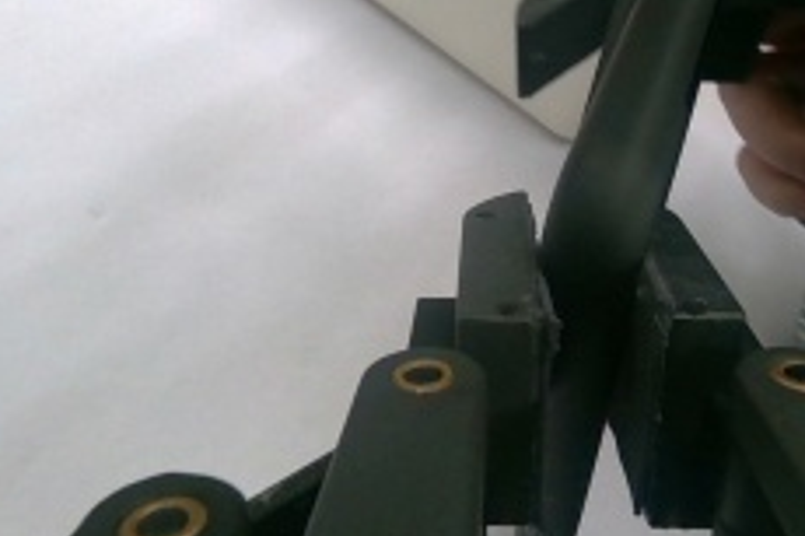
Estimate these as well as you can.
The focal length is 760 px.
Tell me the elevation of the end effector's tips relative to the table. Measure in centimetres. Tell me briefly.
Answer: The tips are 14.9 centimeters up.
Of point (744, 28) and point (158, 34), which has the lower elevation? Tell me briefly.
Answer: Point (158, 34) is lower.
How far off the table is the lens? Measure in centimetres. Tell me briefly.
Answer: The camera is at 23.0 centimeters.
